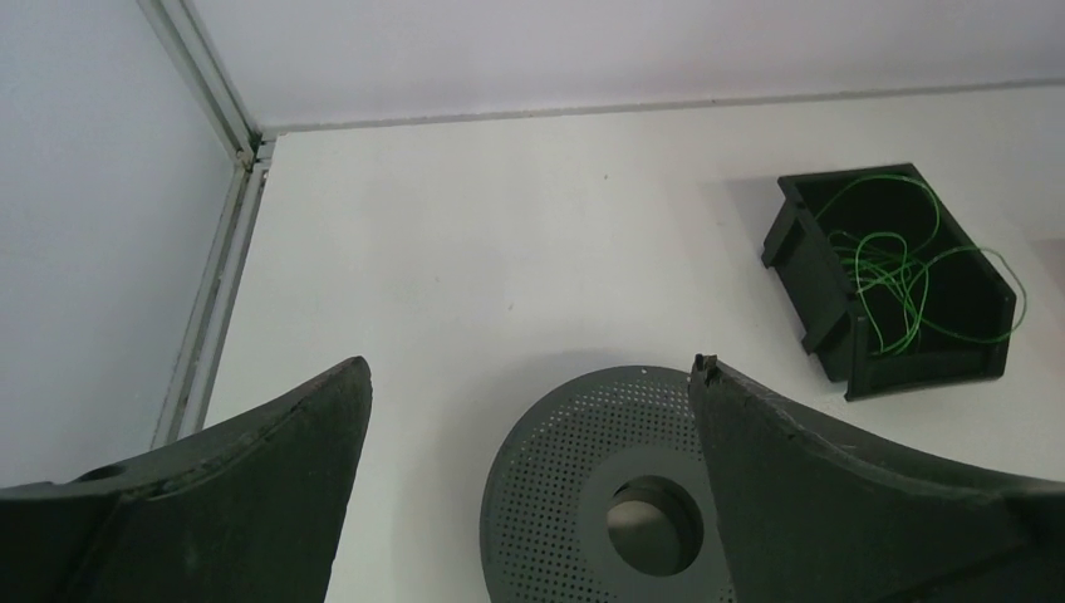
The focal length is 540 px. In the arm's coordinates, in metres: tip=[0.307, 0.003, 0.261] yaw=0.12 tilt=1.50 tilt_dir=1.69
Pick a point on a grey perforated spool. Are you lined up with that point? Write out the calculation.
Grey perforated spool: at (608, 434)
Spot straight below the gripper: (537, 537)
Error right in the picture: about 0.047 m
Error up in the picture: about 0.064 m
Picture right, in the arm's axes = (cos(yaw), sin(yaw)) = (cos(0.12), sin(0.12)) = (0.993, 0.120)
Picture up, in the arm's axes = (-sin(yaw), cos(yaw)) = (-0.120, 0.993)
Move = error right * picture right + error up * picture up = 0.047 * (0.993, 0.120) + 0.064 * (-0.120, 0.993) = (0.039, 0.069) m
Target = tip + move = (0.307, 0.003) + (0.039, 0.069) = (0.346, 0.072) m
Distance to move = sqrt(0.039^2 + 0.069^2) = 0.079 m
Lined up (within 0.02 m)? 0.079 >= 0.02, so no
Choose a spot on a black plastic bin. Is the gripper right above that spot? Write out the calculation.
Black plastic bin: at (970, 304)
Spot straight below the gripper: (537, 537)
Error right in the picture: about 0.328 m
Error up in the picture: about 0.160 m
Picture right, in the arm's axes = (cos(yaw), sin(yaw)) = (cos(0.12), sin(0.12)) = (0.993, 0.120)
Picture up, in the arm's axes = (-sin(yaw), cos(yaw)) = (-0.120, 0.993)
Move = error right * picture right + error up * picture up = 0.328 * (0.993, 0.120) + 0.160 * (-0.120, 0.993) = (0.307, 0.198) m
Target = tip + move = (0.307, 0.003) + (0.307, 0.198) = (0.614, 0.201) m
Distance to move = sqrt(0.307^2 + 0.198^2) = 0.365 m
Lined up (within 0.02 m)? 0.365 >= 0.02, so no
